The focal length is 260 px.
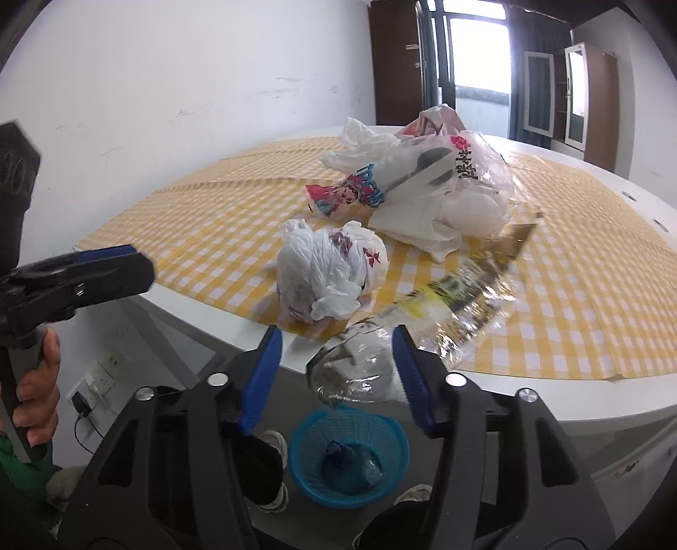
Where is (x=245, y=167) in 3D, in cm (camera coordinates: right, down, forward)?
(-20.6, -22.8, 53.1)

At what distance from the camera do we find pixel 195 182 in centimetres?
49.4

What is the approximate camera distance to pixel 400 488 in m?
0.528

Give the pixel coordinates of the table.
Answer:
[593,393]

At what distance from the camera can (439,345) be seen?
0.395ft

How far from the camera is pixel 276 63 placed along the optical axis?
85.4cm

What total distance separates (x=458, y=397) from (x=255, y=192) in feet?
1.202

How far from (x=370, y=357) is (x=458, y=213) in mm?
141

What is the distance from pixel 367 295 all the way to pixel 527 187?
1.238ft

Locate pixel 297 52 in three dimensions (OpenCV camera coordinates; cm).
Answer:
(-19.4, -107.3, 94.9)

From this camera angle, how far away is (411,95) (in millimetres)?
1896

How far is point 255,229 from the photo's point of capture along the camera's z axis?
263 millimetres

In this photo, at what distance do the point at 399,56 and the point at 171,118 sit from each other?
2.132m

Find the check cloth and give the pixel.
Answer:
[571,275]

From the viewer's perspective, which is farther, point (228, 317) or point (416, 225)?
point (416, 225)

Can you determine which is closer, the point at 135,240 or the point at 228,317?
the point at 228,317

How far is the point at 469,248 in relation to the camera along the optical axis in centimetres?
20.0

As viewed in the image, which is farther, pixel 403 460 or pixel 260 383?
pixel 403 460

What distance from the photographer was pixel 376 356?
115 mm
